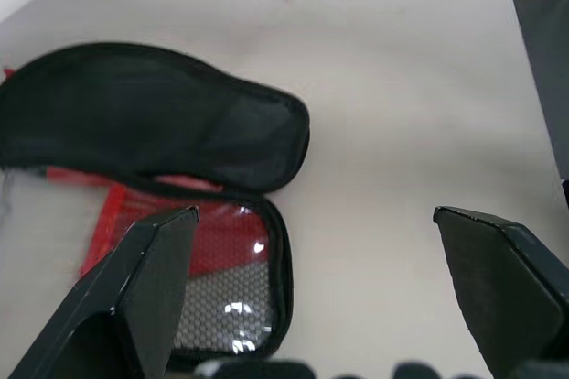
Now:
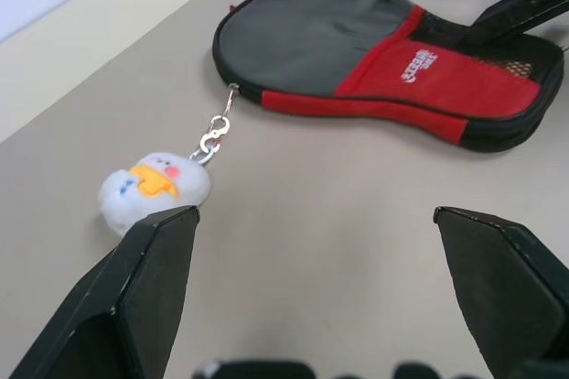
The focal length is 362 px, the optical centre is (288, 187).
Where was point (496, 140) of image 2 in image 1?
[273, 182]
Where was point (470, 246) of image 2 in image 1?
on the gripper
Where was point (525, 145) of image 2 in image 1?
[299, 180]
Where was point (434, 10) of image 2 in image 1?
[218, 62]
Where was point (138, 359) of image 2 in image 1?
on the gripper
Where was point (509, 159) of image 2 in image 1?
[288, 196]
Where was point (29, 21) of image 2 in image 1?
out of view
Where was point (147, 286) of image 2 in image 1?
on the gripper
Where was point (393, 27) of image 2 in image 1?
[180, 83]
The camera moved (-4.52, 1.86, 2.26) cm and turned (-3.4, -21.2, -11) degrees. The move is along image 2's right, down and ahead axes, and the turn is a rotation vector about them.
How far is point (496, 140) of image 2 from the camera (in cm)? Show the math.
In image 1: (273, 182)
Lens distortion: small
With the camera's turn undone = (273, 182) rotated by (3.4, 21.2, 11) degrees = (414, 170)
Disparity in x = 414 - 496 = -82 px
Pixels from centre = 414 - 288 = 126 px
Depth = (focal length × move right - pixels from centre × move ahead) / disparity = (362 × (-4.52) - 126 × 2.26) / (-82) = (-1636.24 - 284.76) / (-82) = -1921 / (-82) = 23.4 cm
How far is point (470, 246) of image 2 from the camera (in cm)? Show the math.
In image 1: it moves with the camera, so can't triangulate
Depth ≈ 8.6 cm
